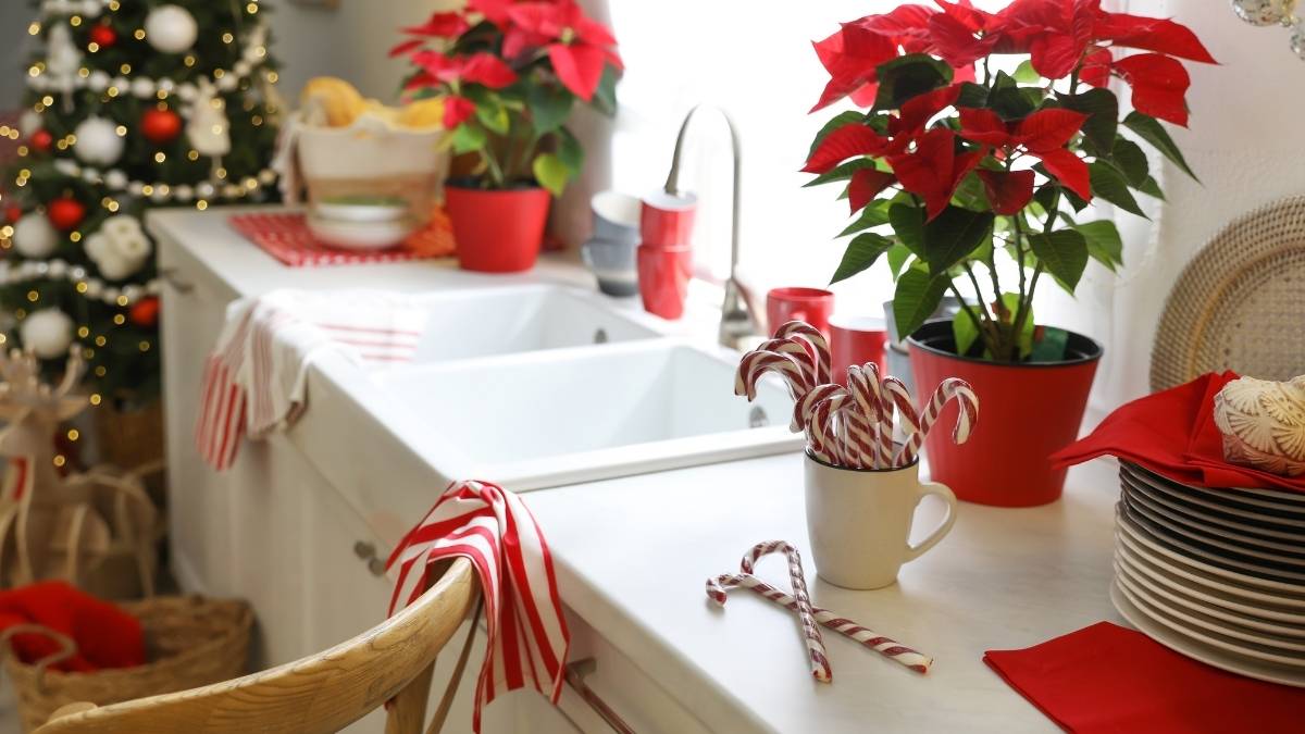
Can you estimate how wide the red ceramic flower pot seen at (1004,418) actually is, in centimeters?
roughly 16.3 cm
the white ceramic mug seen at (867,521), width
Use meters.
roughly 0.091 m
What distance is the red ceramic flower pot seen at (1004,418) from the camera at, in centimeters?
roughly 169.9 cm
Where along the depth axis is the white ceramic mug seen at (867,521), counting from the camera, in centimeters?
roughly 155.3 cm
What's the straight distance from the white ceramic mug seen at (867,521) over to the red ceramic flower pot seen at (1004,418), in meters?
roughly 0.208 m
